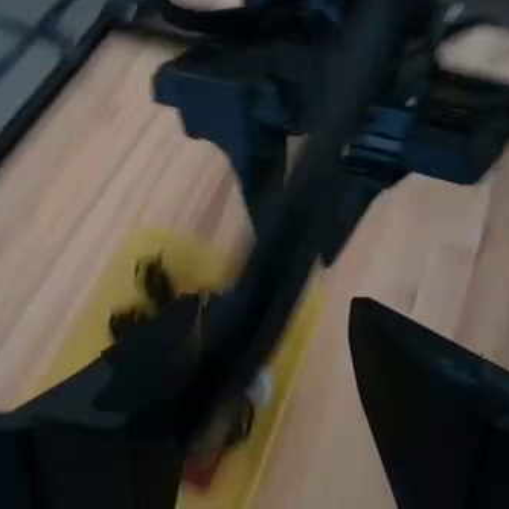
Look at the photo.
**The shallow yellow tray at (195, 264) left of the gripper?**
yes

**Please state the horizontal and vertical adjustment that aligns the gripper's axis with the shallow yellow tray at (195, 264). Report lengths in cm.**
5.4 centimeters to the left / 14.0 centimeters down

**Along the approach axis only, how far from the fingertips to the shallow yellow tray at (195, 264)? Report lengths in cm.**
approximately 36.8 centimeters

